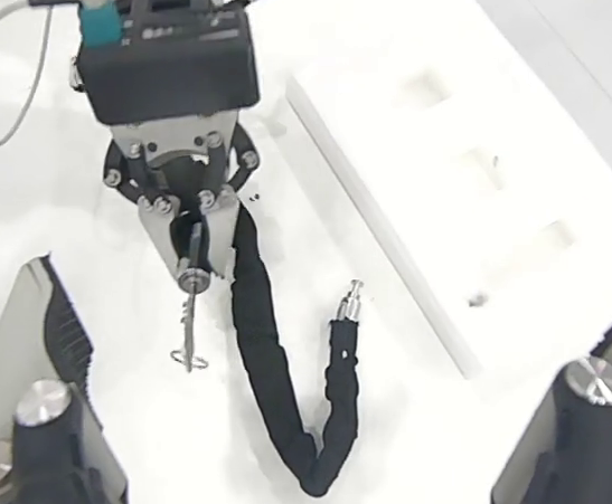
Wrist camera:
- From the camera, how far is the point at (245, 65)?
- 20.8 centimeters
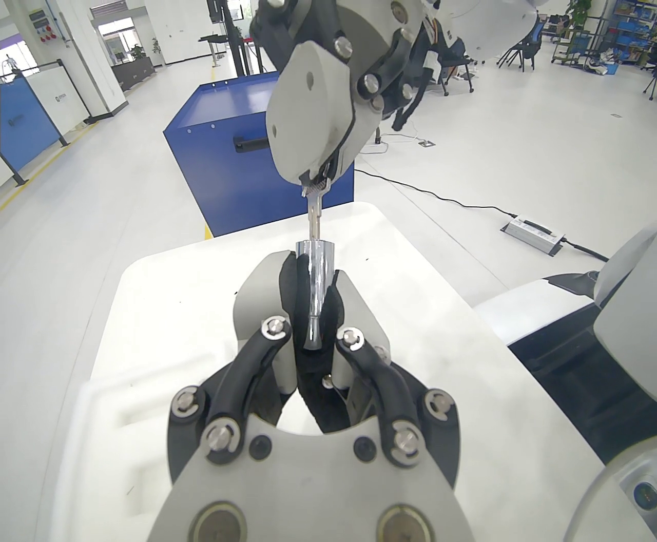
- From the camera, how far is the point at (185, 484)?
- 5.0 centimeters
